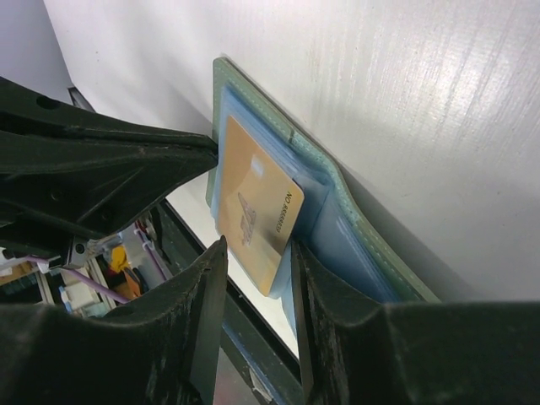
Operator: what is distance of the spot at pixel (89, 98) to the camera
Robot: The distance between the lens and the spot at pixel (89, 98) is 47.8 centimeters.
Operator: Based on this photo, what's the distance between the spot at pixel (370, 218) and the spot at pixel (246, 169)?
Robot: Measured point to point, the spot at pixel (370, 218) and the spot at pixel (246, 169) are 6.1 centimeters apart.
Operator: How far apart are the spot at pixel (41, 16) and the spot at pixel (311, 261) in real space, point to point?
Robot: The direct distance between the spot at pixel (41, 16) and the spot at pixel (311, 261) works out to 65.0 centimeters.
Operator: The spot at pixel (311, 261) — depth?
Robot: In camera coordinates, the spot at pixel (311, 261) has a depth of 11.4 centimeters.
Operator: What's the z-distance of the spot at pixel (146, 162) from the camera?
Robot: The distance from the camera to the spot at pixel (146, 162) is 16.3 centimeters.
